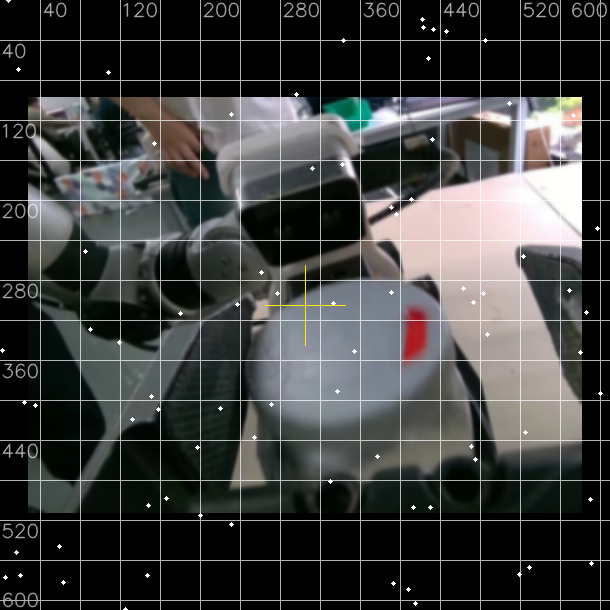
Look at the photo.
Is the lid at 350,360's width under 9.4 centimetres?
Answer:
yes
